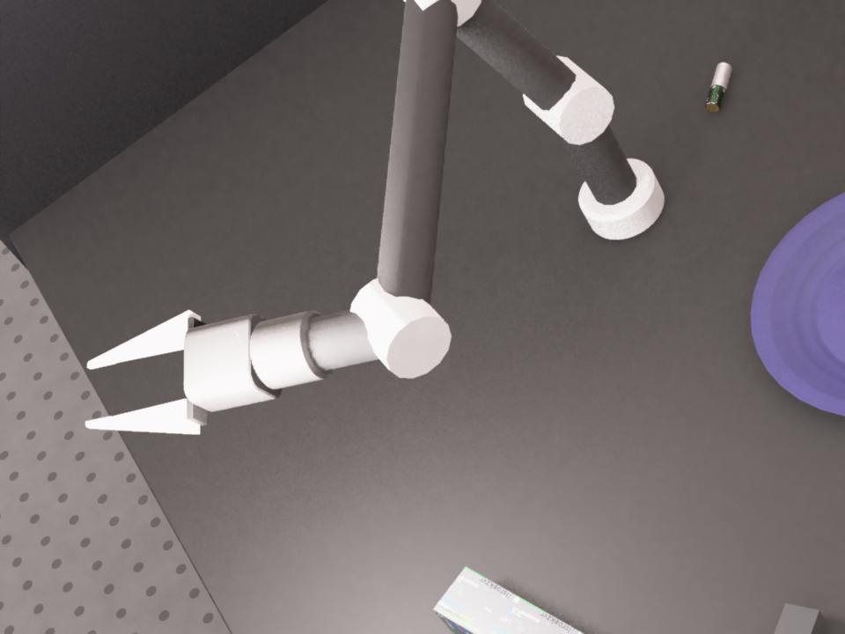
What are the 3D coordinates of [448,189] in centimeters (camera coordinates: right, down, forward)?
(2.5, -12.4, 200.8)

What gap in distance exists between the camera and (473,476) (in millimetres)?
1783

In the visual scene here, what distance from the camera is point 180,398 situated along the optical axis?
1.99 meters

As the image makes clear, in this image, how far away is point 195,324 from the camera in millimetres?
1655

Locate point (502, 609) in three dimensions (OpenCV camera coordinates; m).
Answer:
(0.064, 0.234, 1.640)

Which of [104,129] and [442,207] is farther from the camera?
[104,129]

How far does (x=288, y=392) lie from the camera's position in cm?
193.5

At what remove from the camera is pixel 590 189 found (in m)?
1.86

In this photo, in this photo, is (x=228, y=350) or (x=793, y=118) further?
(x=793, y=118)

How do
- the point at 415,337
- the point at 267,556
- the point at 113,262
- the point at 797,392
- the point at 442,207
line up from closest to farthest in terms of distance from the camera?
the point at 415,337 < the point at 797,392 < the point at 267,556 < the point at 442,207 < the point at 113,262

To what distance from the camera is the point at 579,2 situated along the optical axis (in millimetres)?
2091

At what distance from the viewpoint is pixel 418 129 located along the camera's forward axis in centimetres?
158.7

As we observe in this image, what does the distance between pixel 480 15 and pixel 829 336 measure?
0.40 meters

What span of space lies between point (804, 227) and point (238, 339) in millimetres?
510

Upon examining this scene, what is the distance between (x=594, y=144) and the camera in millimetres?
1798

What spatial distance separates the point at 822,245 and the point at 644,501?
0.28m

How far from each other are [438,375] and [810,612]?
459 mm

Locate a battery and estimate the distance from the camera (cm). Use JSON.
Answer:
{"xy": [718, 87], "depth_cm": 192.0}
